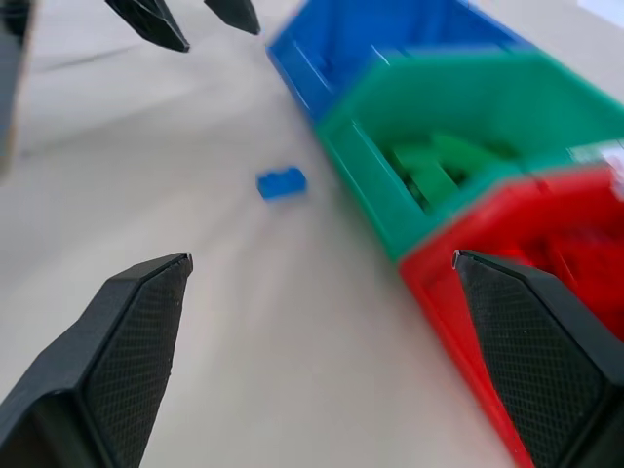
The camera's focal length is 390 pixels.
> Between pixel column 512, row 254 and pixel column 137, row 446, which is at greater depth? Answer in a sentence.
Out of pixel column 512, row 254 and pixel column 137, row 446, the one further from the camera is pixel column 512, row 254.
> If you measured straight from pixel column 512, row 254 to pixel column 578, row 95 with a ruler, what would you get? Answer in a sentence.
The direct distance between pixel column 512, row 254 and pixel column 578, row 95 works out to 6.0 in.
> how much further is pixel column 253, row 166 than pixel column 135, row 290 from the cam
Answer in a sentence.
Along the optical axis, pixel column 253, row 166 is offset behind pixel column 135, row 290 by 8.1 in.
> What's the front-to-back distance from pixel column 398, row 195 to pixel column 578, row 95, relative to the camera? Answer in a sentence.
In this image, pixel column 578, row 95 is behind pixel column 398, row 195 by roughly 1.8 in.
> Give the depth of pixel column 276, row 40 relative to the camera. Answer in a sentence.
The distance between the lens and pixel column 276, row 40 is 12.7 in.
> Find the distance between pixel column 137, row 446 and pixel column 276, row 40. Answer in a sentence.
In the real scene, pixel column 137, row 446 and pixel column 276, row 40 are separated by 12.7 in, point to point.
